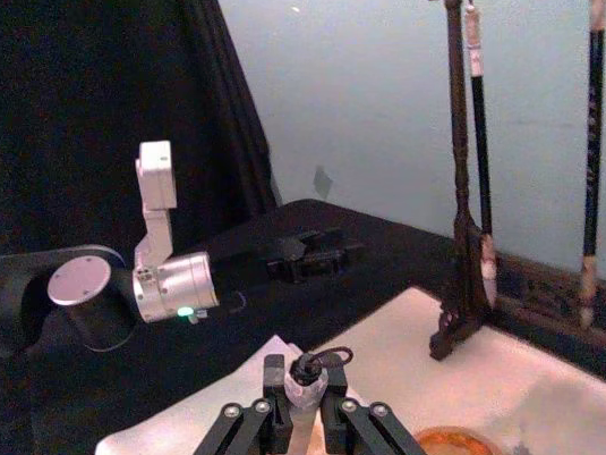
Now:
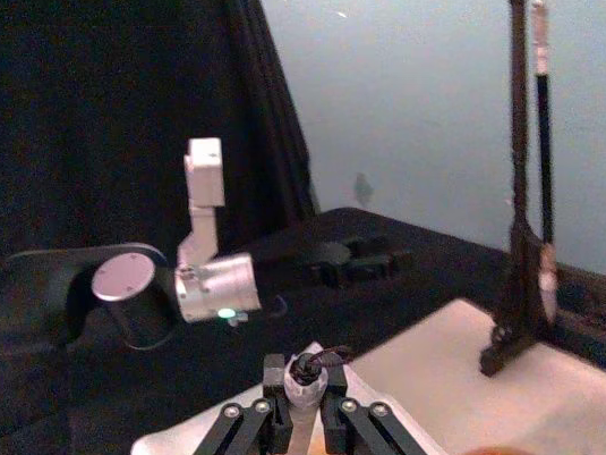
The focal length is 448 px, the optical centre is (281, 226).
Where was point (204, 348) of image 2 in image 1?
[167, 346]
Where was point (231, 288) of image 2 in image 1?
[189, 287]
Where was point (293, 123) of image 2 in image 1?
[252, 116]
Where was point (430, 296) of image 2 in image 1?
[386, 285]
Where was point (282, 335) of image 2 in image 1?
[243, 329]
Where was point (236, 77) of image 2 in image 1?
[193, 71]
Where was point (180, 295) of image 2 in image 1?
[138, 296]
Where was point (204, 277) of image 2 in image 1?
[161, 277]
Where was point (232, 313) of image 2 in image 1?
[191, 311]
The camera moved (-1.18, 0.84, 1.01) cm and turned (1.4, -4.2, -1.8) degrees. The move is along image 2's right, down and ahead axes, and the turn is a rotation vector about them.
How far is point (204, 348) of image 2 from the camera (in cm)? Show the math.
In image 1: (167, 346)
Lens distortion: small
With the camera's turn undone = (167, 346) rotated by (-1.4, 4.2, 1.8) degrees = (197, 353)
Disparity in x = 197 - 204 = -7 px, too small to triangulate
Depth ~ 58.7 cm
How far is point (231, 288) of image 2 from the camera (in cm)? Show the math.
In image 1: (189, 287)
Lens distortion: small
With the camera's turn undone = (189, 287) rotated by (-1.4, 4.2, 1.8) degrees = (220, 295)
Disparity in x = 220 - 231 = -11 px
Pixels from centre = 220 - 281 = -61 px
Depth = (focal length * move right - pixels from centre * move ahead) / disparity = (448 * (-1.18) - (-61) * 1.01) / (-11) = (-528.64 - (-61.61)) / (-11) = -467.03 / (-11) = 42.5 cm
